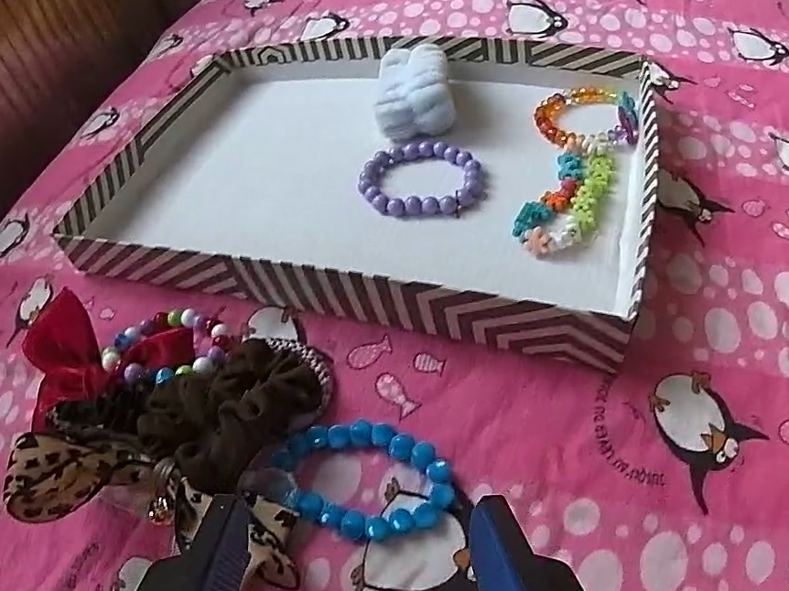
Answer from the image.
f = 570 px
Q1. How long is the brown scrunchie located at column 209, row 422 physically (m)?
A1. around 0.06 metres

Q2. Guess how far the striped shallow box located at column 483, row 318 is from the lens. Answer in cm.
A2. Approximately 22 centimetres.

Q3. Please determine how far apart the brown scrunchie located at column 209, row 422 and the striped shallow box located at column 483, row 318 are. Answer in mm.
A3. I get 115 millimetres.

